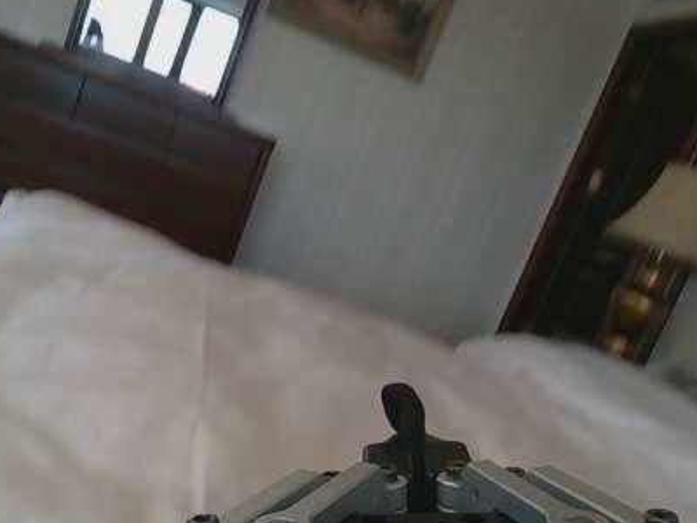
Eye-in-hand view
**Compare point 21,9 with point 133,414: which one is closer to the camera?
A. point 21,9
B. point 133,414**
B

**Compare point 35,91 with point 40,211: which one is closer to the camera?
A. point 35,91
B. point 40,211**
B

**Compare point 40,0 with point 115,471: which one is closer to the camera?
A. point 40,0
B. point 115,471**
B

